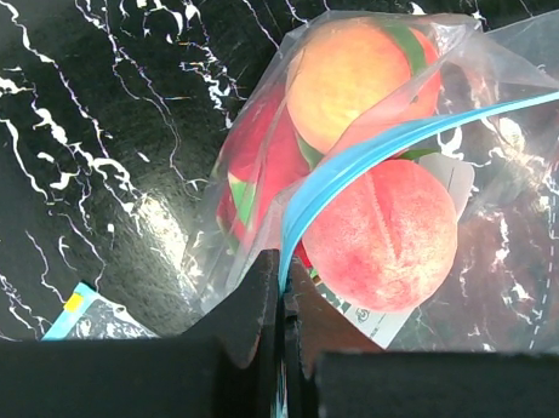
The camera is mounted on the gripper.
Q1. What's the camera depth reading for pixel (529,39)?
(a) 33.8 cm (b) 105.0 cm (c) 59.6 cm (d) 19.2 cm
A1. a

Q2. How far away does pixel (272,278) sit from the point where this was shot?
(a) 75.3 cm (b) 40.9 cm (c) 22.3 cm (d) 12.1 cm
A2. d

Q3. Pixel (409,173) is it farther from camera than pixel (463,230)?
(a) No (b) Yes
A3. a

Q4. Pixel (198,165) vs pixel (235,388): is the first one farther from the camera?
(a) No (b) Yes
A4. b

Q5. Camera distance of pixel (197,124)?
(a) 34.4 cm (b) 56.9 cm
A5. a

